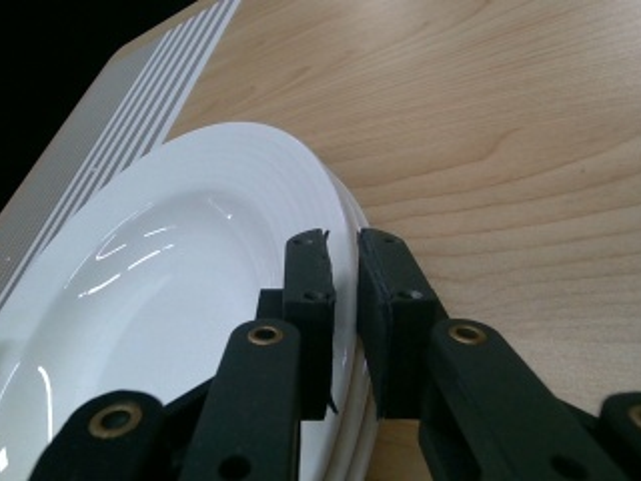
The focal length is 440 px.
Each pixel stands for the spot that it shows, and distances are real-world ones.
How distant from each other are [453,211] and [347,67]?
140 millimetres

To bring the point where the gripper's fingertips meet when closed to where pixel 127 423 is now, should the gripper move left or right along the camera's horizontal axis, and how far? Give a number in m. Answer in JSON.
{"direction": "left", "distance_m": 0.029}

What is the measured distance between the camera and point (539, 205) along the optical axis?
5.99 inches

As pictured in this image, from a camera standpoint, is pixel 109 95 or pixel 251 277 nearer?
pixel 251 277

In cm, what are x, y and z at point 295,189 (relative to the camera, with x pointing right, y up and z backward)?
(-0.8, 1.6, -13.3)

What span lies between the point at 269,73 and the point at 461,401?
30.6 cm

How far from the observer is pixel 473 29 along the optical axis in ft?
0.726

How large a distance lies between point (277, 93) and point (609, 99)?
20.0cm

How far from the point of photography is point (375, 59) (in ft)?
0.836

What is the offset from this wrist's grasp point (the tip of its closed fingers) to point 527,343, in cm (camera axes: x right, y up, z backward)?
(5.7, -2.4, -1.8)

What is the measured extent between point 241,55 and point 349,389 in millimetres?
351

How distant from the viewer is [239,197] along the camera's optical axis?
168 mm

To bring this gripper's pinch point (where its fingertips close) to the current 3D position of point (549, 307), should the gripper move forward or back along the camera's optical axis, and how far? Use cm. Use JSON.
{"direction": "forward", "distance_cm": 2.0}

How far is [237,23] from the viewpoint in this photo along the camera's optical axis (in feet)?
1.384

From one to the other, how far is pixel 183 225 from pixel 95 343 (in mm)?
73

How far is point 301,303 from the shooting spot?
0.242 ft

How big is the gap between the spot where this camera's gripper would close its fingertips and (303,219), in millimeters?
19

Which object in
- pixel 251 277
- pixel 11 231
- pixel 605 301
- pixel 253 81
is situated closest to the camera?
pixel 605 301

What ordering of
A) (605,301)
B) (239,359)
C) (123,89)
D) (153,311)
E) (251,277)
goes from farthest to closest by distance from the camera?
1. (123,89)
2. (153,311)
3. (251,277)
4. (605,301)
5. (239,359)

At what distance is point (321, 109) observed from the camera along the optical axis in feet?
0.843

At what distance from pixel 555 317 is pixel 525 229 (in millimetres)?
33

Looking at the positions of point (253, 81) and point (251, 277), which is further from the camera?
point (253, 81)

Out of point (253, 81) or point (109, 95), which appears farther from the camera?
point (109, 95)

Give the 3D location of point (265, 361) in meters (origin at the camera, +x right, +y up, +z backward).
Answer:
(-0.008, -0.018, -0.063)

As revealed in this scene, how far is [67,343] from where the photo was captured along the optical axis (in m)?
0.206

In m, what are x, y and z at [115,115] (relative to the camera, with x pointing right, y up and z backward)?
(-0.234, 0.143, -0.486)

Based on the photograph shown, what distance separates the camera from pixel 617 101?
157mm
